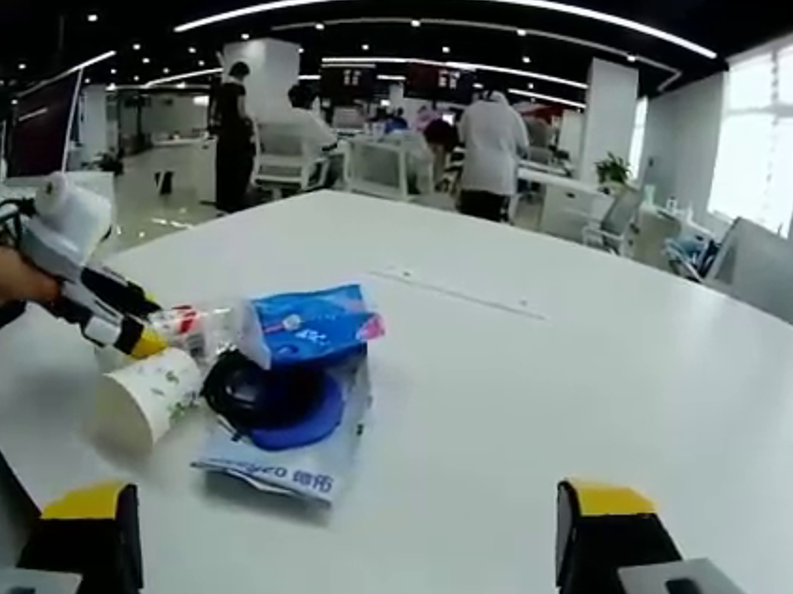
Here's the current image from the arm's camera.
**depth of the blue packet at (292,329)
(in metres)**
about 0.35 m

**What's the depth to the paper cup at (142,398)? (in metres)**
about 0.26 m

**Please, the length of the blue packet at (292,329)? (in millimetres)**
about 136 mm

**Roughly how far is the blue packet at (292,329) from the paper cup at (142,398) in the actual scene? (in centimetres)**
about 15 cm

